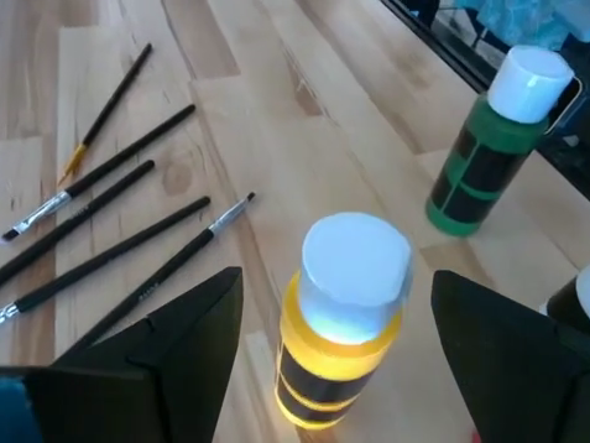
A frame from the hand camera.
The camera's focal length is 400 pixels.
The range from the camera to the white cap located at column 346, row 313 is 9 centimetres.
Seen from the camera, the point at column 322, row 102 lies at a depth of 30 centimetres.
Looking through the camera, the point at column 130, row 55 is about 32 centimetres away.
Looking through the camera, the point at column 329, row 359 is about 10 centimetres away.
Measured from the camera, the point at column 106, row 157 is 25 centimetres away.
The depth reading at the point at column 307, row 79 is 32 centimetres.
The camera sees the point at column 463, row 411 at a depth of 17 centimetres.
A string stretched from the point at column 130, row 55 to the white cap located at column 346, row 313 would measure 31 centimetres.
